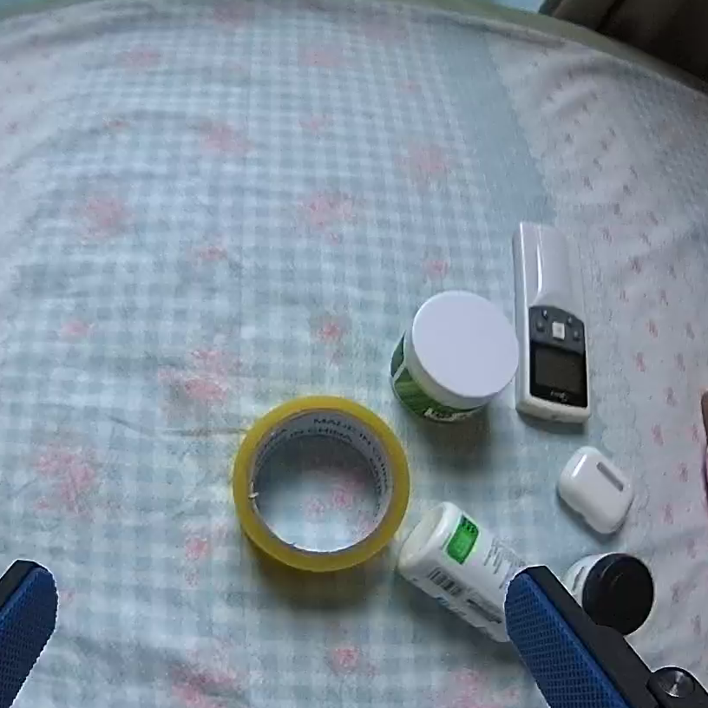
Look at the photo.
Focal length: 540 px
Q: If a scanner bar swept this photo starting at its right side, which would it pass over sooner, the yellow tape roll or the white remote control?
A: the white remote control
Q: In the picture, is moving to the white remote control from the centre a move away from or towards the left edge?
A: away from
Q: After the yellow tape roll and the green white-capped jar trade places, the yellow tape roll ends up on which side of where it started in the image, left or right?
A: right
